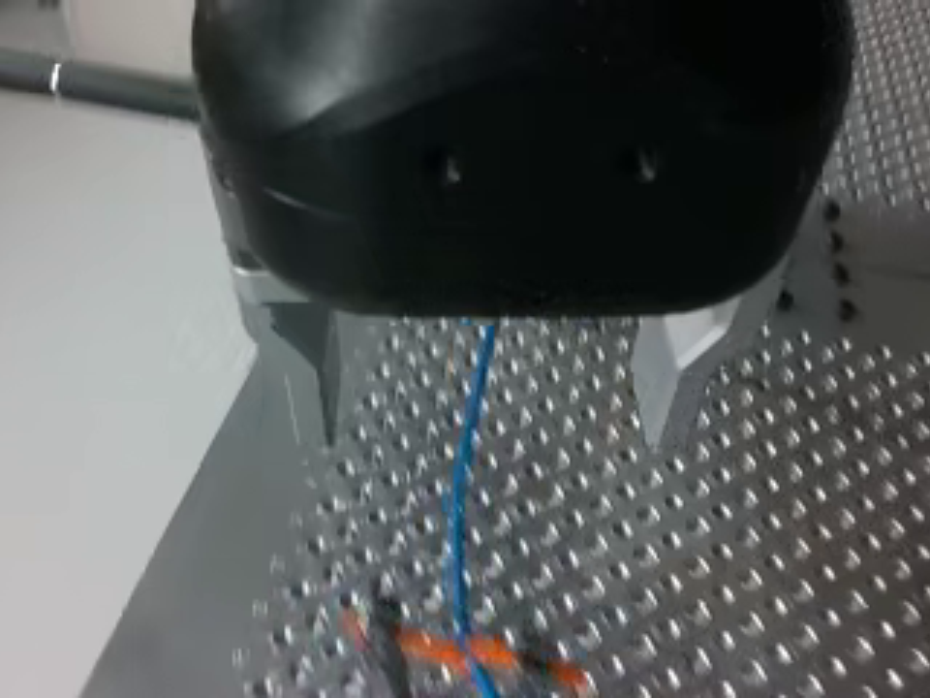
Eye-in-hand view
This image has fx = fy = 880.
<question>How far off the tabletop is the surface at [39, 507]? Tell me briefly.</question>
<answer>The surface at [39, 507] is 0.0 centimetres above the tabletop.</answer>
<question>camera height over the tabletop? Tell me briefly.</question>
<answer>The camera is 31.2 centimetres above the tabletop.</answer>
